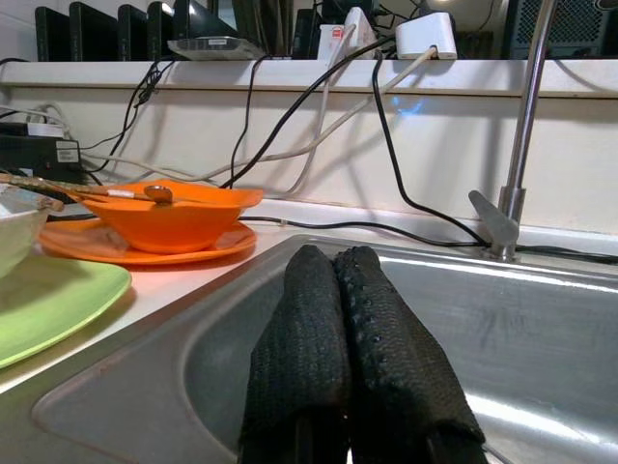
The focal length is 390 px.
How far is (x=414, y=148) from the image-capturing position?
55.2 cm

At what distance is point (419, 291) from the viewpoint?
476 mm

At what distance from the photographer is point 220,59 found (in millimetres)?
581

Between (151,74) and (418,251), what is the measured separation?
0.48m

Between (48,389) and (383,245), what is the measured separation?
398 mm

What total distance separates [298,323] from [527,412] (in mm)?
504

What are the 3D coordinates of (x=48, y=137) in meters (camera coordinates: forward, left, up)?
(0.641, 0.430, 0.150)

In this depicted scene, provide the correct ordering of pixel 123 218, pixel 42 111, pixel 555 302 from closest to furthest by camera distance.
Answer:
pixel 123 218 → pixel 555 302 → pixel 42 111

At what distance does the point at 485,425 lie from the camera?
0.45 m

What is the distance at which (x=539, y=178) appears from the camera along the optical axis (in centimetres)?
50.8

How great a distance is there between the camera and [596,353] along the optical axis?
42.7 cm

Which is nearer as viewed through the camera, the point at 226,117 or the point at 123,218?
the point at 123,218

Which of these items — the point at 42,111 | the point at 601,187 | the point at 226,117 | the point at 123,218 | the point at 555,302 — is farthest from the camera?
the point at 42,111

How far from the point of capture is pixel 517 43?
558mm

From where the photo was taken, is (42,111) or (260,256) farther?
(42,111)

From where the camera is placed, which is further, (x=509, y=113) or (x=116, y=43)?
(x=116, y=43)

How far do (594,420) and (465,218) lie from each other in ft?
0.89

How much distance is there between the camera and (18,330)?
0.722ft

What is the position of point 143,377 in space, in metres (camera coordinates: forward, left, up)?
(0.198, 0.085, -0.075)

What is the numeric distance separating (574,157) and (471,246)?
0.543 feet

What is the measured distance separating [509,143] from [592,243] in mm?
163

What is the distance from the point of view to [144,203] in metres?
0.36

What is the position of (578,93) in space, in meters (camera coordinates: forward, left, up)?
(0.459, -0.316, 0.159)
